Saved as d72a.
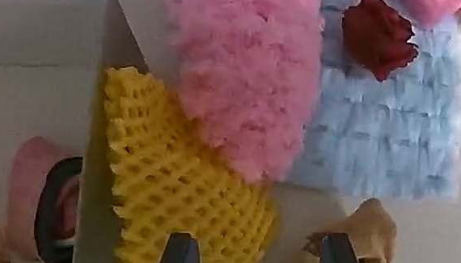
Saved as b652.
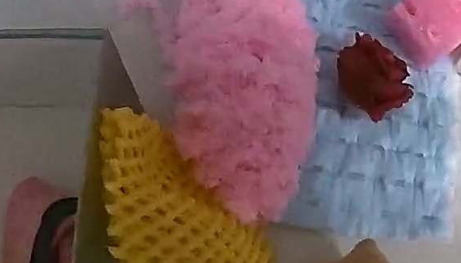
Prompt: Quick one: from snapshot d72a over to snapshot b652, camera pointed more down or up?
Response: up

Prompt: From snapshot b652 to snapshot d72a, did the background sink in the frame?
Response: no

